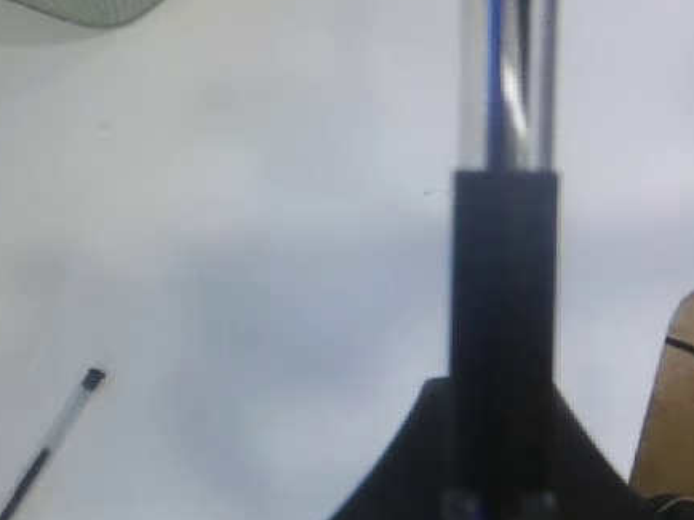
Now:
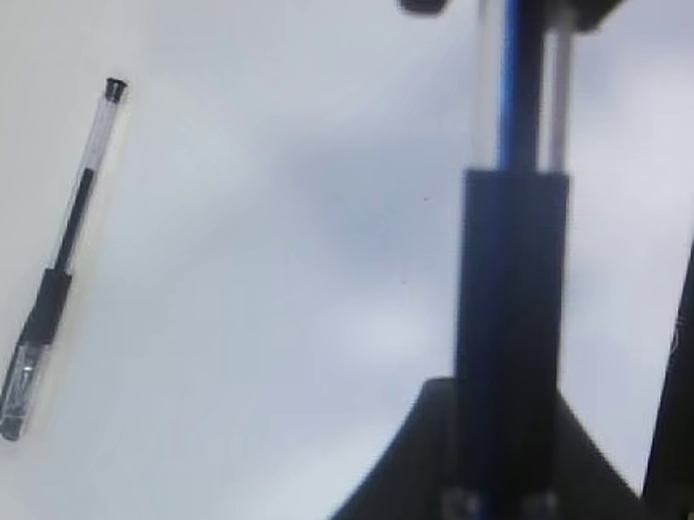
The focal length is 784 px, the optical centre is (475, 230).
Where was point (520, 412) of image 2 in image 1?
on the gripper
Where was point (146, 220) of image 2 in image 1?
[87, 505]
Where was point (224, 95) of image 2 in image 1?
[194, 393]
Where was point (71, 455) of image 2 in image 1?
out of view
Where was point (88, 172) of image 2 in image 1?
[45, 451]
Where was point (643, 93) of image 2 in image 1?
hidden
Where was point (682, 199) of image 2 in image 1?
out of view
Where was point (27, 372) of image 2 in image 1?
out of view
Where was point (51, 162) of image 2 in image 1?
[14, 436]
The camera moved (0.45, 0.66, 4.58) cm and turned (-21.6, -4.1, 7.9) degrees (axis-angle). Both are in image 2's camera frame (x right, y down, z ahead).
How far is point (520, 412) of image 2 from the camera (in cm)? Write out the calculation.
Match in image 1: it moves with the camera, so can't triangulate
Estimated depth: about 9.0 cm
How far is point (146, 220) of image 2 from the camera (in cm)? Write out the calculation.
Match in image 1: (87, 505)
Lens distortion: small
Corrected for the turn = (87, 505) rotated by (21.6, 4.1, -7.9) degrees = (195, 238)
Parallax in x = 195 - 146 = 49 px
Pixels from centre = 195 - 475 = -280 px
Depth = (focal length * move right - pixels from centre * move ahead) / parallax = (784 * 0.45 - (-280) * 4.58) / 49 = (352.8 - (-1282.4)) / 49 = 1635.2 / 49 = 33.4 cm
